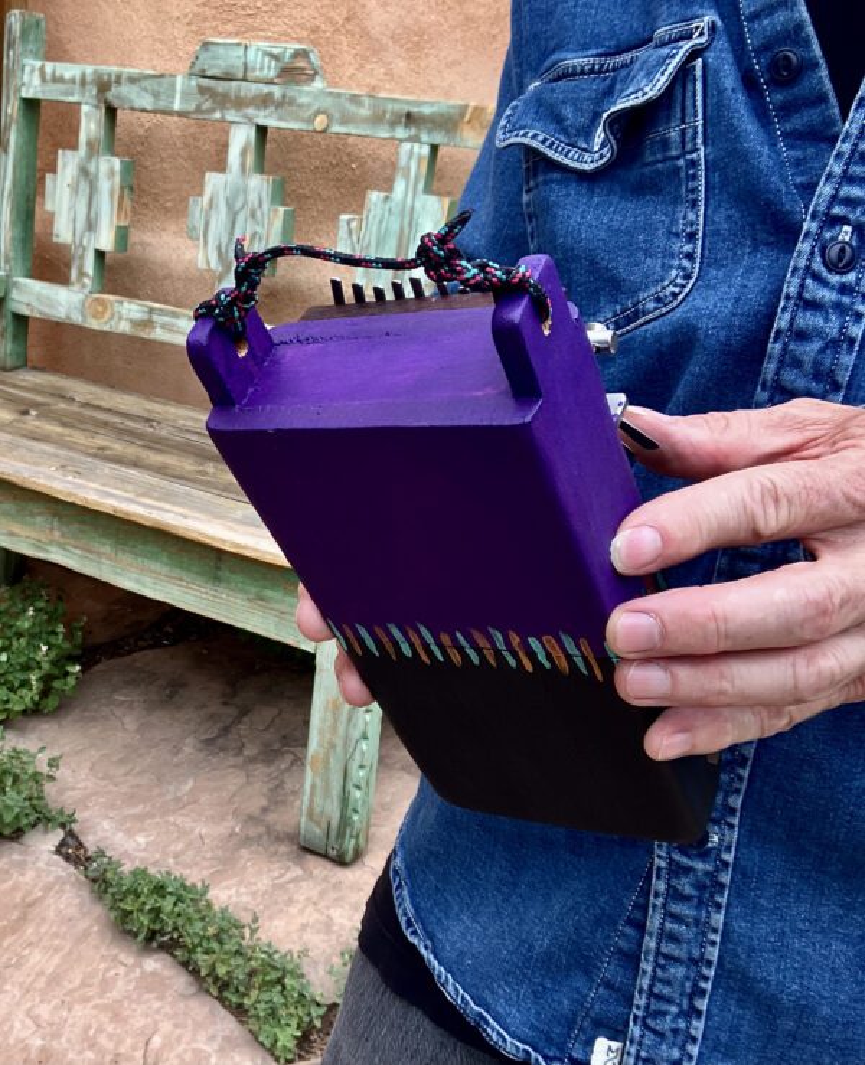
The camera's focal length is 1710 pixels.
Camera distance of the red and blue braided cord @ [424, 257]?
58.0 cm

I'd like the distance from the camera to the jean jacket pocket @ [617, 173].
74.4 cm

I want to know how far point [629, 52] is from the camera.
75.3 cm

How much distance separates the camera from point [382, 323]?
61.7 cm

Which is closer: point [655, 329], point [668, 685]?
point [668, 685]

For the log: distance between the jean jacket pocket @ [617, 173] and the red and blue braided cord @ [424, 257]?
19.5 cm

